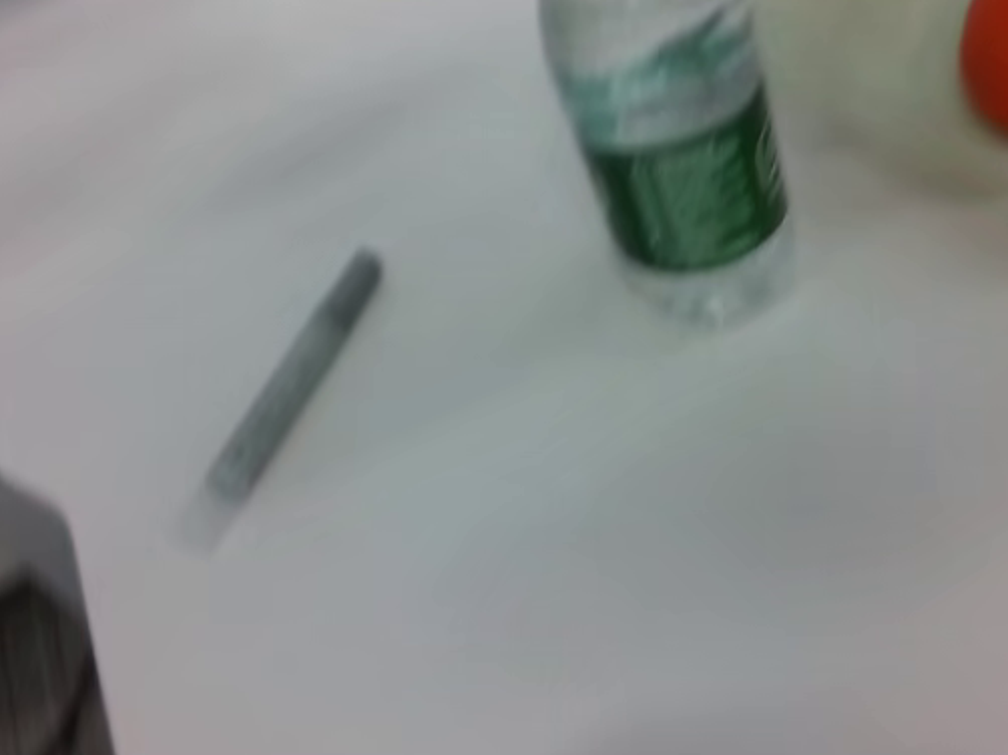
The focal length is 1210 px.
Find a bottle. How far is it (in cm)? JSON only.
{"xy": [643, 13], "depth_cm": 31.7}
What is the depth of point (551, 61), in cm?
34.3
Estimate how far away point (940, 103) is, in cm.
43.1
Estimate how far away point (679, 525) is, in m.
0.35
